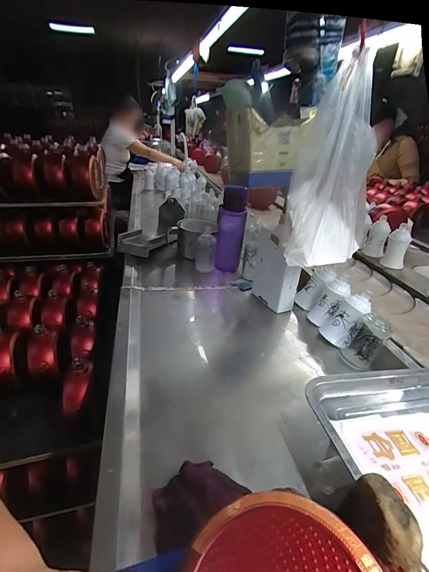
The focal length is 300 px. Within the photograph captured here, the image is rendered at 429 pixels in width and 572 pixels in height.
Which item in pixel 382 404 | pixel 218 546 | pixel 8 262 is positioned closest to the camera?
pixel 218 546

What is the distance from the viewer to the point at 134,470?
34.7cm

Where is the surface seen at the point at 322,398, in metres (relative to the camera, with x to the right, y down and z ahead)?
(0.138, 0.144, 0.392)

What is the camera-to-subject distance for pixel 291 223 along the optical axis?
547mm

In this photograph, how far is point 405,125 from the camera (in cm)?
173.4

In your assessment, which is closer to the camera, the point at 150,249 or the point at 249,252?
the point at 249,252

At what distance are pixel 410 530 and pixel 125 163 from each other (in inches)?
106.99

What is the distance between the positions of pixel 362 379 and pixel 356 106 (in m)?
0.403

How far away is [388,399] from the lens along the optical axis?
416 millimetres

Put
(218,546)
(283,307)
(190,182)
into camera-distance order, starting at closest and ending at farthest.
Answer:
(218,546) → (283,307) → (190,182)

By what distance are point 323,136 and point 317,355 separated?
0.401 meters

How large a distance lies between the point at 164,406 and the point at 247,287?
0.417 m

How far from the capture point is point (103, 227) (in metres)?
1.043

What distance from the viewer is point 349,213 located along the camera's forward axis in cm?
53.0

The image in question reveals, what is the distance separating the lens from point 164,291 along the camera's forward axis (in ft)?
2.418

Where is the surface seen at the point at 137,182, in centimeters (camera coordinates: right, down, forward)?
(-52.1, -70.7, 205.9)

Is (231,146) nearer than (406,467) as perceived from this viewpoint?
No

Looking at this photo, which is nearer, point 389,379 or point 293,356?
point 389,379

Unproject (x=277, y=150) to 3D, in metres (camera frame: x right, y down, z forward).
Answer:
(0.119, -0.255, 0.571)

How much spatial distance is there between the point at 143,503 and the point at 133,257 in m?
0.644

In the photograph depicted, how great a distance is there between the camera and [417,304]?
0.709 metres

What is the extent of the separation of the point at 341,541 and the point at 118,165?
2700 millimetres

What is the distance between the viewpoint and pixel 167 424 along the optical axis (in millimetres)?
404
